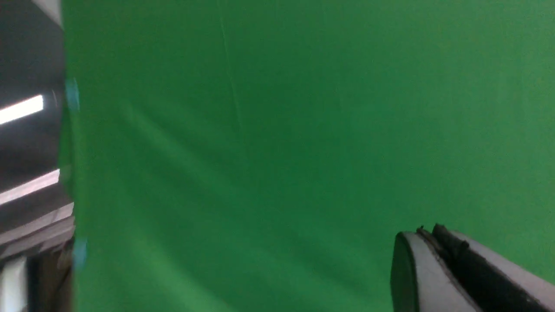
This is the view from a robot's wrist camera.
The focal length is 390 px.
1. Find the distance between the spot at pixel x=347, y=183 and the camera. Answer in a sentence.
The distance between the lens and the spot at pixel x=347, y=183 is 26.5 in.
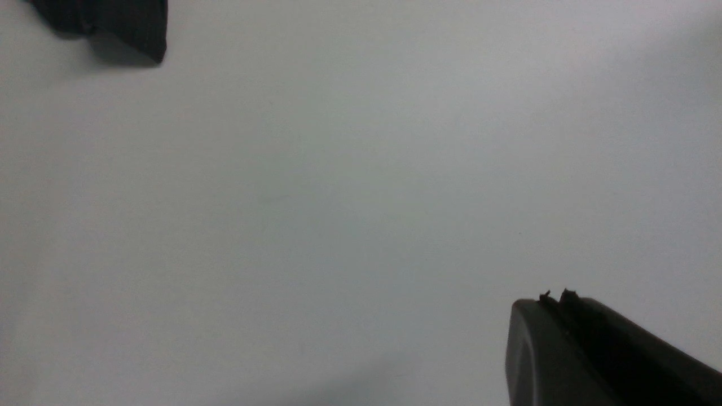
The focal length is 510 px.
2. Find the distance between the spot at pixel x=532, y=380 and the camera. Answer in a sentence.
The distance between the lens and the spot at pixel x=532, y=380 is 3.7 in.
